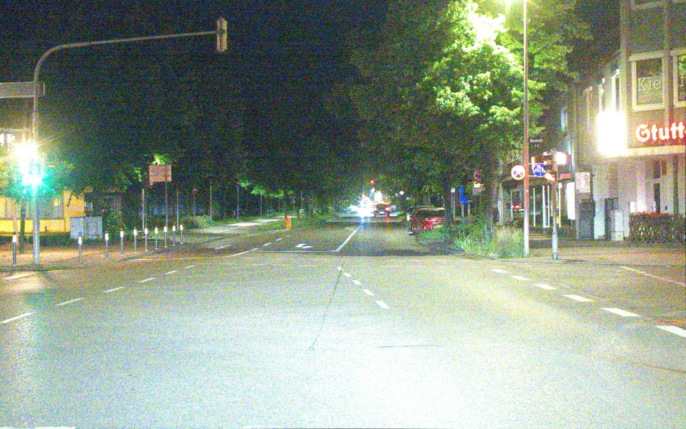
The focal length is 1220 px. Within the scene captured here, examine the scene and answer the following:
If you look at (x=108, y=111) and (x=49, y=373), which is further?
(x=108, y=111)

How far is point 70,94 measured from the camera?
60.7 meters

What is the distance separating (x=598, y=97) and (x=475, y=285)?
2699 centimetres

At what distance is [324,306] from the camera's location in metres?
18.9

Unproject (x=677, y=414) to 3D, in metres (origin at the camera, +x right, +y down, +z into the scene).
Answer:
(2.54, 1.53, 9.25)

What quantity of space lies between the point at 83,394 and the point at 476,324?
23.9 feet

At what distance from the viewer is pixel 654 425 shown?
8.65 metres

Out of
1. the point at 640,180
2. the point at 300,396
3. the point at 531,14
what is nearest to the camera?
the point at 300,396

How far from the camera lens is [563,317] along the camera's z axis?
17.2 metres

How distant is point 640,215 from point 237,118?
98.2 ft

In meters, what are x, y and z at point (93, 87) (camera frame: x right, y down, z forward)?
(-11.78, -5.79, 58.21)

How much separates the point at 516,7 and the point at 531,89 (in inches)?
114

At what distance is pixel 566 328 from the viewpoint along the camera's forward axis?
613 inches

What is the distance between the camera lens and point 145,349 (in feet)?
42.3

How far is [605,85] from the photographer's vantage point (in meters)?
47.7

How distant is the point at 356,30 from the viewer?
5923 centimetres

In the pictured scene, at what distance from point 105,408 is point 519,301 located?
476 inches

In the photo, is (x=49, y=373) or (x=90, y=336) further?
(x=90, y=336)

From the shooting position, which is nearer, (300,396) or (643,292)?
(300,396)

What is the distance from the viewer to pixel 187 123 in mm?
68123

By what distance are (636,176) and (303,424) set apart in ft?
134

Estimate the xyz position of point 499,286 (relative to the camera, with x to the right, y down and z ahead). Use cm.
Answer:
(314, 149, 2424)

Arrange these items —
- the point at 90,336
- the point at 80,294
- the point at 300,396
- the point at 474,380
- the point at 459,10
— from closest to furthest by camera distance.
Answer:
1. the point at 300,396
2. the point at 474,380
3. the point at 90,336
4. the point at 80,294
5. the point at 459,10
